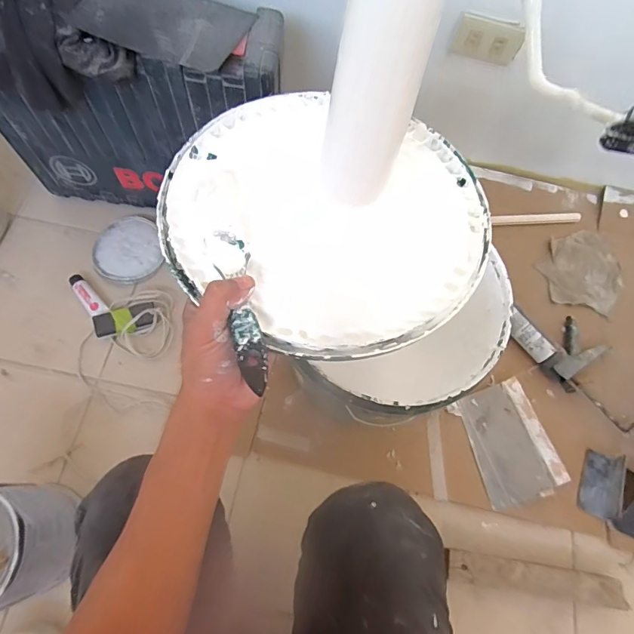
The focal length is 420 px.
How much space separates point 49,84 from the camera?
1.994 feet

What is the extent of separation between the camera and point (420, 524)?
0.393 meters

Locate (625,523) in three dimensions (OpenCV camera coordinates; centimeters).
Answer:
(54.9, 36.7, 75.0)

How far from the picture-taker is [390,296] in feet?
1.198

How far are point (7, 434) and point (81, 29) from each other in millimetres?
688

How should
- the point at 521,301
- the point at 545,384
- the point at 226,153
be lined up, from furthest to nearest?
the point at 521,301 → the point at 545,384 → the point at 226,153

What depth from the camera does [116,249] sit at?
89.8cm

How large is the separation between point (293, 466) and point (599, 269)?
32.10 inches

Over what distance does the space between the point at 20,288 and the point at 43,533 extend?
514 millimetres

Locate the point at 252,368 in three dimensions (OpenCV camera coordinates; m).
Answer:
(-0.047, 0.037, 0.304)

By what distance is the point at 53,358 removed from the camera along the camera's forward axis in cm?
82.7

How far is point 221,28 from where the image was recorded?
593 mm

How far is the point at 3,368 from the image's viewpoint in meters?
0.811

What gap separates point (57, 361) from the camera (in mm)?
826

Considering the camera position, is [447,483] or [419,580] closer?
[419,580]

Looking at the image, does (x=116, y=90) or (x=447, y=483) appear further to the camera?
(x=447, y=483)

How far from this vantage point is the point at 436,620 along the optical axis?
37.4cm

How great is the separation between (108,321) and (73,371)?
0.392ft

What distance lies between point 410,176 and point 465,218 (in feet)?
0.236

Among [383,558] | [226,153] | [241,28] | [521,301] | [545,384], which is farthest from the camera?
[521,301]

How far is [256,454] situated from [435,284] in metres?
0.547

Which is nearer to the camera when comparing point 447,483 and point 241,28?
point 241,28

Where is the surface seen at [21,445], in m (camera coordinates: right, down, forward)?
(-0.534, 0.233, 0.762)
